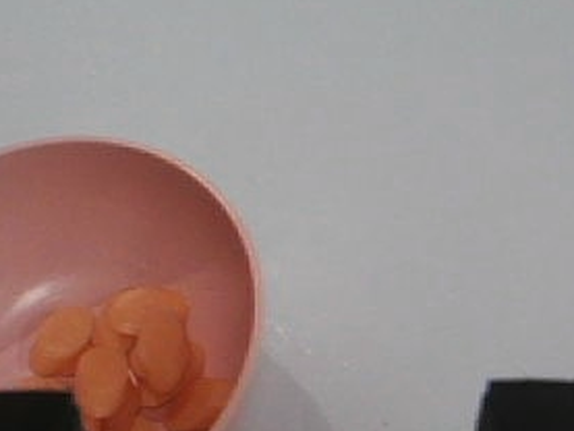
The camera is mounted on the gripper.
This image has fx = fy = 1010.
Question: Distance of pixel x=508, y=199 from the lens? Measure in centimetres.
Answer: approximately 36.8 centimetres

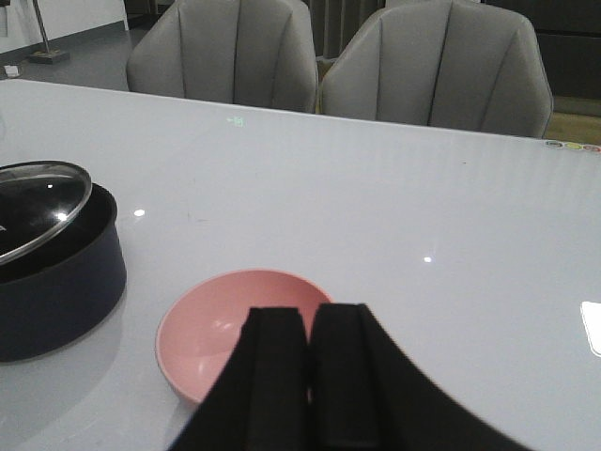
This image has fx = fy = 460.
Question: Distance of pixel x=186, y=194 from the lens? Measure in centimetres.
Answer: approximately 60.9 centimetres

